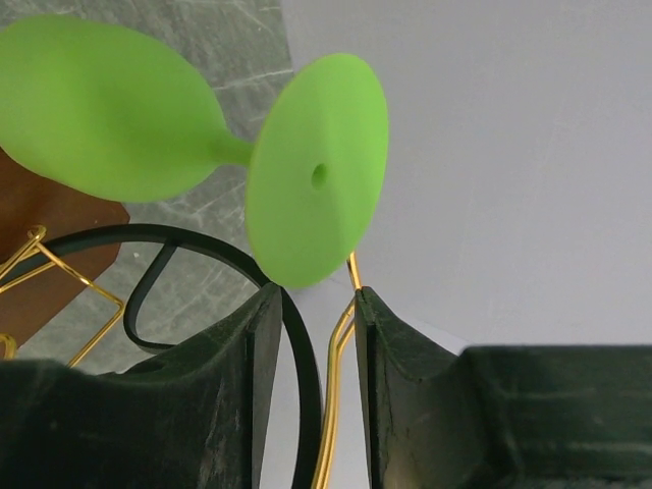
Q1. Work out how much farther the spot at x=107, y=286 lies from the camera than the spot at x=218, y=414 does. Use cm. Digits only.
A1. 28.9

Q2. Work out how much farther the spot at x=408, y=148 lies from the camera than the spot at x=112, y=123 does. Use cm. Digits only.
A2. 30.4

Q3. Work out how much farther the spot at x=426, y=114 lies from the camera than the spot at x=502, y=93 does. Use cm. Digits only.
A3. 6.0

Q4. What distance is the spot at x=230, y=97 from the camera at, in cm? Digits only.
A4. 41.3

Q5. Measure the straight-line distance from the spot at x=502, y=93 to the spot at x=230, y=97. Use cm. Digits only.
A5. 26.5

